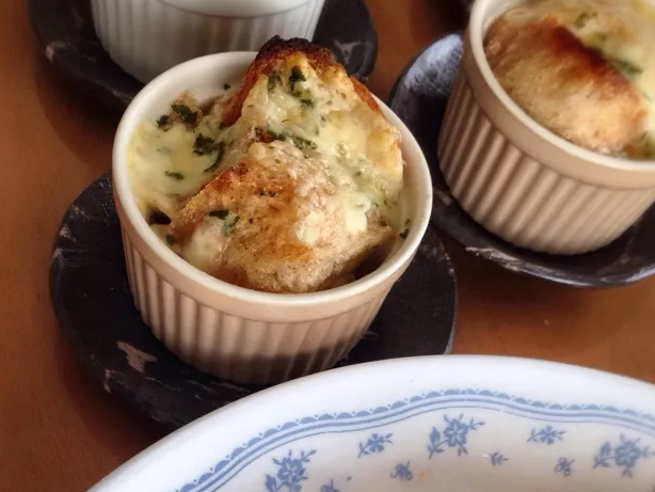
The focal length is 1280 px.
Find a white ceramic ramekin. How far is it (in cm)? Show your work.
Pixel: (232, 308)
Edges: (120, 126), (340, 356)
Apparent size = √((340 - 120)² + (356 - 126)²) = 318 px
Actual size ≈ 8.9 cm
Depth = focal length · actual size / apparent size = 1280 · 8.9 / 318 = 35.8 cm
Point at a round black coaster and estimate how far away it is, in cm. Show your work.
Pixel: (164, 373)
Edges: (56, 312), (452, 328)
Apparent size = √((452 - 56)² + (328 - 312)²) = 396 px
Actual size ≈ 11.6 cm
Depth = focal length · actual size / apparent size = 1280 · 11.6 / 396 = 37.5 cm
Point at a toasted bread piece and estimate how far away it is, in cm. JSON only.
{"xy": [602, 69], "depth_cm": 40.4}
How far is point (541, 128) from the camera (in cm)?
40.1
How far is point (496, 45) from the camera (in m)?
0.422
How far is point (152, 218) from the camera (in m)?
0.352
